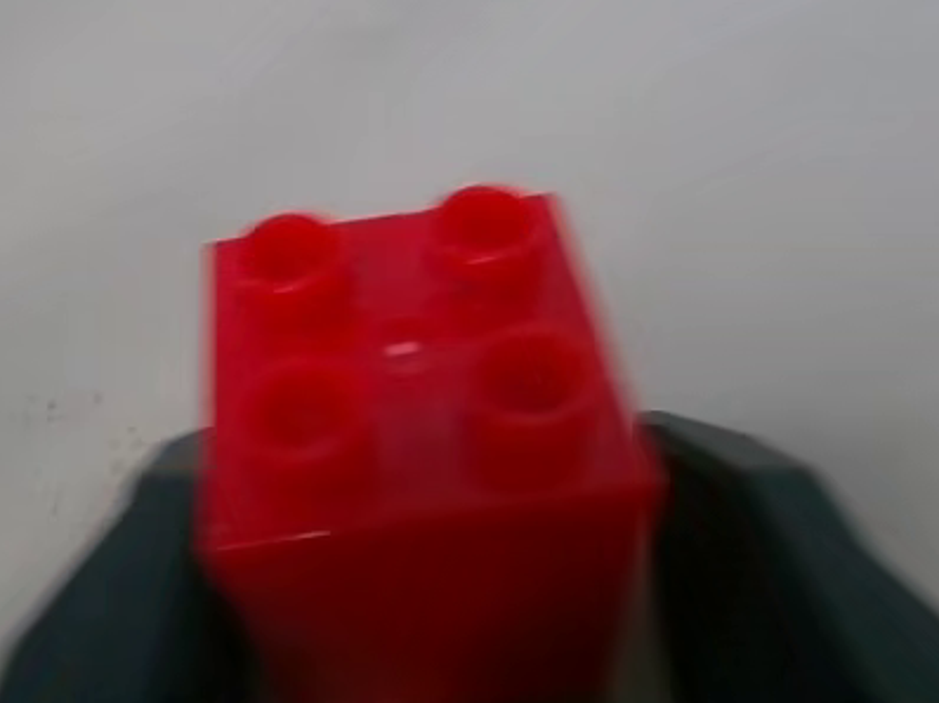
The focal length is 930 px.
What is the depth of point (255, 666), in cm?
8.5
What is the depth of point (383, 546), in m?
0.07
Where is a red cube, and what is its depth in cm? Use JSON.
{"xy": [432, 480], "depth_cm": 6.7}
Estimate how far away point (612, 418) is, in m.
0.07
